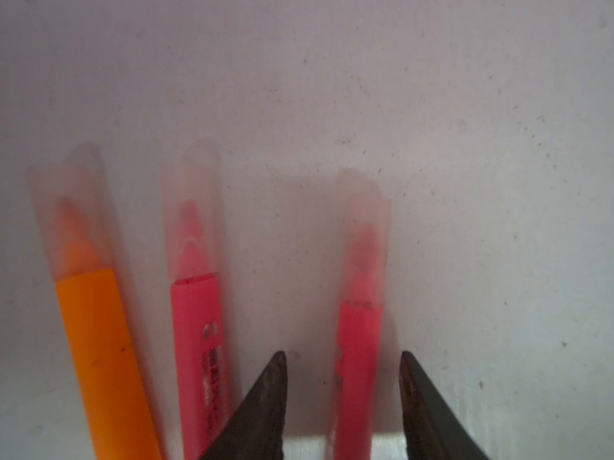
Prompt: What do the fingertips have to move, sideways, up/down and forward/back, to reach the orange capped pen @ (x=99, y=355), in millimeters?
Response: 81 mm left; 9 mm up; 2 mm back

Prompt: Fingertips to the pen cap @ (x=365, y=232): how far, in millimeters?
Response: Roughly 47 mm

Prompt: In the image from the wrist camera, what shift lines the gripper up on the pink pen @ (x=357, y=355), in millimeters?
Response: 6 mm right; 6 mm up

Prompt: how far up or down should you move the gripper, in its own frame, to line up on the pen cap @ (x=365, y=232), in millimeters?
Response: 37 mm up

